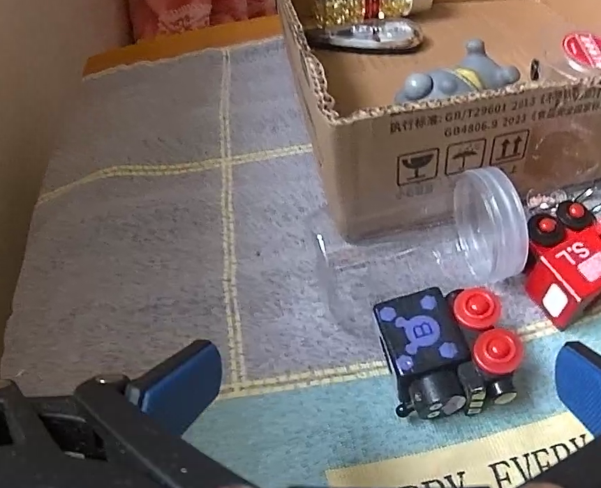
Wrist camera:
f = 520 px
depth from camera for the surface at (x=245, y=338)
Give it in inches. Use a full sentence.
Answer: The surface at (x=245, y=338) is at a depth of 9.2 in.
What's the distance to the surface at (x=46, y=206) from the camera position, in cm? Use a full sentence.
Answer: The surface at (x=46, y=206) appears at a camera distance of 30.1 cm.
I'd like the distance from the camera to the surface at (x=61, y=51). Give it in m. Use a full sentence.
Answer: From the lens, the surface at (x=61, y=51) is about 0.524 m away.
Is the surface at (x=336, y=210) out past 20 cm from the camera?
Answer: yep
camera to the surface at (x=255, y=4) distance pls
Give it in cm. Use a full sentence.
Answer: The distance from the camera to the surface at (x=255, y=4) is 84.2 cm.
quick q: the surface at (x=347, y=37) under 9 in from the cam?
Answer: nope
